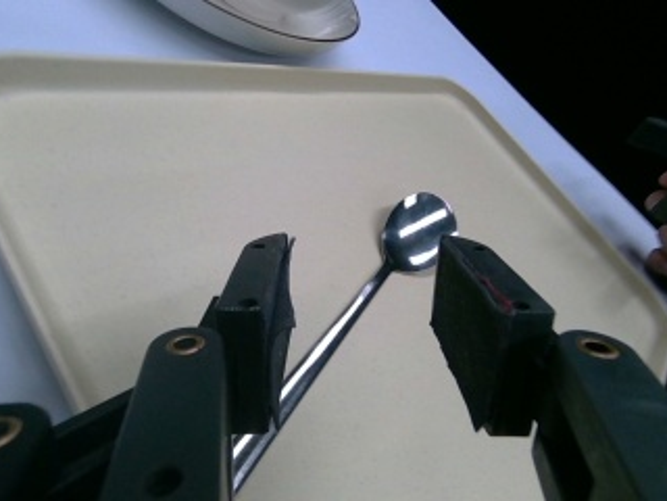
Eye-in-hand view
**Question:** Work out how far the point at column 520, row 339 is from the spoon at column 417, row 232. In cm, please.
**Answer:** ~16.0 centimeters

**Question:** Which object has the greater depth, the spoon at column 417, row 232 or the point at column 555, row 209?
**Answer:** the point at column 555, row 209

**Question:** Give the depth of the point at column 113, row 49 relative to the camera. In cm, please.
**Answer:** ~21.0 centimeters

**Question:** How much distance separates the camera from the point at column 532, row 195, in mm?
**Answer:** ~372 millimeters

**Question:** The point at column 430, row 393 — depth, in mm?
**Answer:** ~187 millimeters

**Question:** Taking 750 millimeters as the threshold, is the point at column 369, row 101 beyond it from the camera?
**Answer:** no

